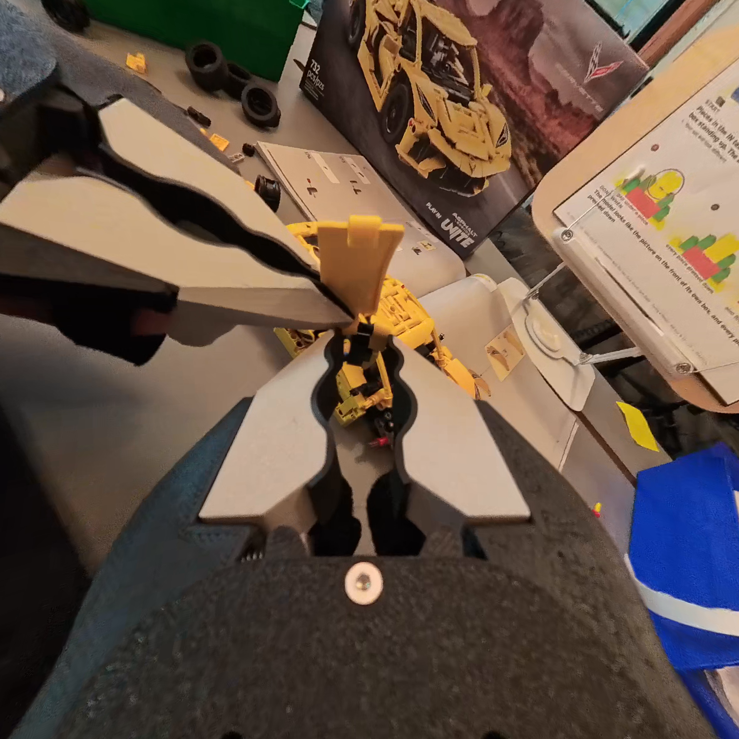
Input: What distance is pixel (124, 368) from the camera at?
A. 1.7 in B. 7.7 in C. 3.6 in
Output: B
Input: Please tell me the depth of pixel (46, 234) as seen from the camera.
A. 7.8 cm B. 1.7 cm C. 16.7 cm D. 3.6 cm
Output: A
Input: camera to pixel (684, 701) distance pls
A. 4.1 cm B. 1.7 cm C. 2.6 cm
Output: A
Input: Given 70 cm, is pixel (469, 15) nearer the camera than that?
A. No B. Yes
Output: B
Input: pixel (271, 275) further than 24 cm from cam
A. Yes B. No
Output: B
